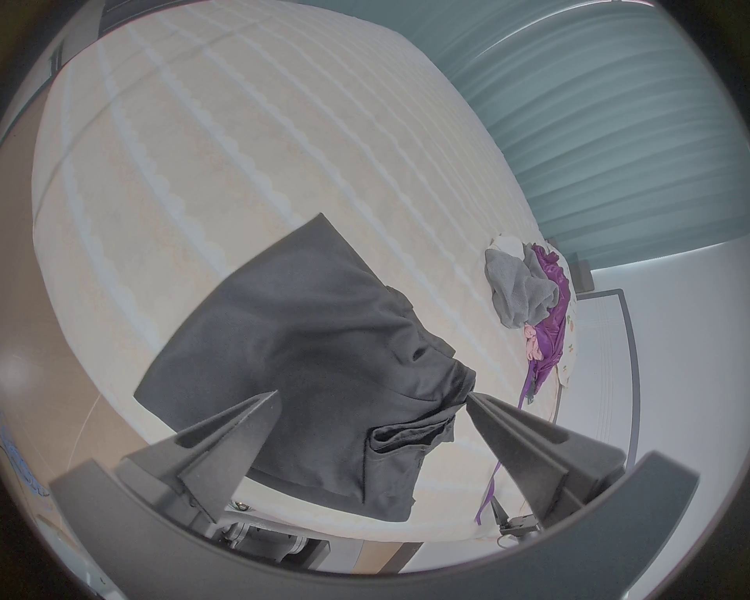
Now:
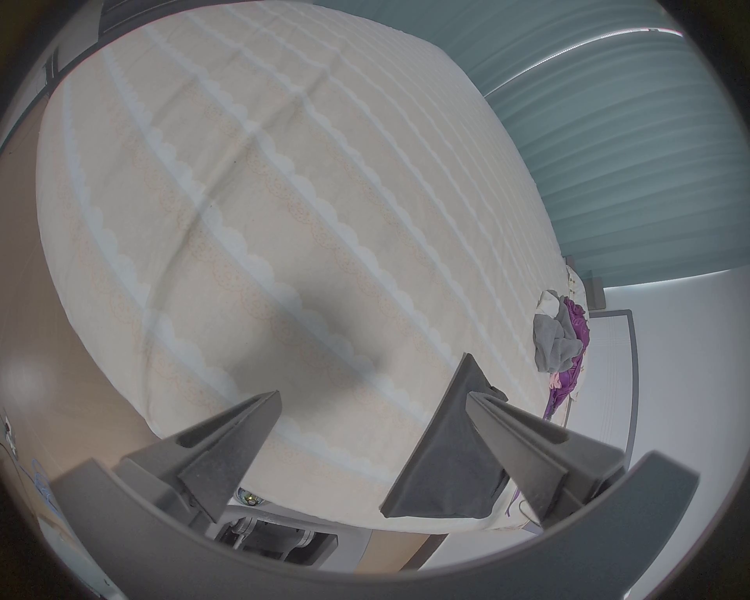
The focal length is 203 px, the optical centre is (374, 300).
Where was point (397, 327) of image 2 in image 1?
[211, 162]
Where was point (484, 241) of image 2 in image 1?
[384, 138]
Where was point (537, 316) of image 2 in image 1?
[489, 251]
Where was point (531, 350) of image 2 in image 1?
[483, 287]
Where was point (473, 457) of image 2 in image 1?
[344, 393]
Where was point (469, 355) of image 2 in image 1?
[323, 218]
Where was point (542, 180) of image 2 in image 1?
[516, 157]
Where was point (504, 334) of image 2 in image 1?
[418, 237]
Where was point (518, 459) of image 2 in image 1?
on the gripper
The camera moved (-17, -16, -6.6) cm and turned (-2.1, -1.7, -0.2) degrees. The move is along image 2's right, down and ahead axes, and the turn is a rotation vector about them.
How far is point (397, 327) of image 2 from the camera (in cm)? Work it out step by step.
In image 1: (211, 162)
Lens distortion: too large to triangulate
Depth by eye ≈ 19.8 cm
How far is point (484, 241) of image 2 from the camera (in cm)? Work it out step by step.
In image 1: (384, 138)
Lens distortion: too large to triangulate
Depth by eye ≈ 32.2 cm
